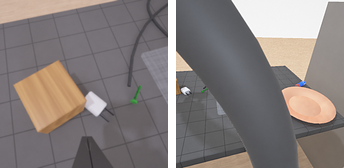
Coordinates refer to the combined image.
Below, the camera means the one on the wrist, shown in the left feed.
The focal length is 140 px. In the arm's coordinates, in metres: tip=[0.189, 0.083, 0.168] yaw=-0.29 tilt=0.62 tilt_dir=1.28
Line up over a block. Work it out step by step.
Block: at (50, 97)
Spot straight below the gripper: (79, 139)
Error right in the picture: about -0.035 m
Error up in the picture: about 0.047 m
Picture right, in the arm's axes = (cos(yaw), sin(yaw)) = (cos(-0.29), sin(-0.29)) = (0.958, -0.286)
Picture up, in the arm's axes = (-sin(yaw), cos(yaw)) = (0.286, 0.958)
Move = error right * picture right + error up * picture up = -0.035 * (0.958, -0.286) + 0.047 * (0.286, 0.958) = (-0.020, 0.055) m
Target = tip + move = (0.189, 0.083) + (-0.020, 0.055) = (0.169, 0.138) m
Length of the move = sqrt((-0.020)^2 + 0.055^2) = 0.059 m
Lined up already (within 0.02 m)? 0.059 >= 0.02, so no
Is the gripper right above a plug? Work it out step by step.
Plug: at (96, 105)
Spot straight below the gripper: (79, 139)
Error right in the picture: about 0.026 m
Error up in the picture: about 0.047 m
Picture right, in the arm's axes = (cos(yaw), sin(yaw)) = (cos(-0.29), sin(-0.29)) = (0.958, -0.286)
Picture up, in the arm's axes = (-sin(yaw), cos(yaw)) = (0.286, 0.958)
Move = error right * picture right + error up * picture up = 0.026 * (0.958, -0.286) + 0.047 * (0.286, 0.958) = (0.038, 0.038) m
Target = tip + move = (0.189, 0.083) + (0.038, 0.038) = (0.227, 0.121) m
Length of the move = sqrt(0.038^2 + 0.038^2) = 0.054 m
Lined up (within 0.02 m)? 0.054 >= 0.02, so no
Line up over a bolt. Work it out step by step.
Bolt: at (135, 97)
Spot straight below the gripper: (79, 139)
Error right in the picture: about 0.089 m
Error up in the picture: about 0.062 m
Picture right, in the arm's axes = (cos(yaw), sin(yaw)) = (cos(-0.29), sin(-0.29)) = (0.958, -0.286)
Picture up, in the arm's axes = (-sin(yaw), cos(yaw)) = (0.286, 0.958)
Move = error right * picture right + error up * picture up = 0.089 * (0.958, -0.286) + 0.062 * (0.286, 0.958) = (0.103, 0.034) m
Target = tip + move = (0.189, 0.083) + (0.103, 0.034) = (0.292, 0.117) m
Length of the move = sqrt(0.103^2 + 0.034^2) = 0.108 m
Lined up already (within 0.02 m)? 0.108 >= 0.02, so no
